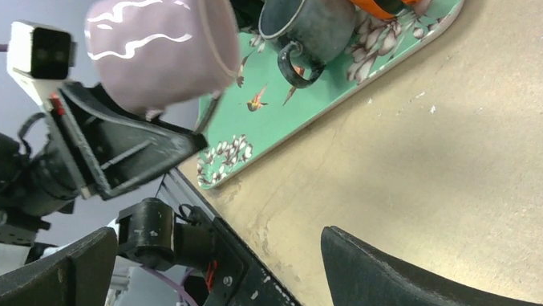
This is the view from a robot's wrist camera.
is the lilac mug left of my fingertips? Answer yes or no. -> yes
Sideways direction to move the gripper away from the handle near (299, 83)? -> left
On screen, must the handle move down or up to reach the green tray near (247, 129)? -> down
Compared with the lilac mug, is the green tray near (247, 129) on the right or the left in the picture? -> right
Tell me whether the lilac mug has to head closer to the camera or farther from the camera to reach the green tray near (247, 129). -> farther
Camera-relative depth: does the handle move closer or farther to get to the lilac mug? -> closer
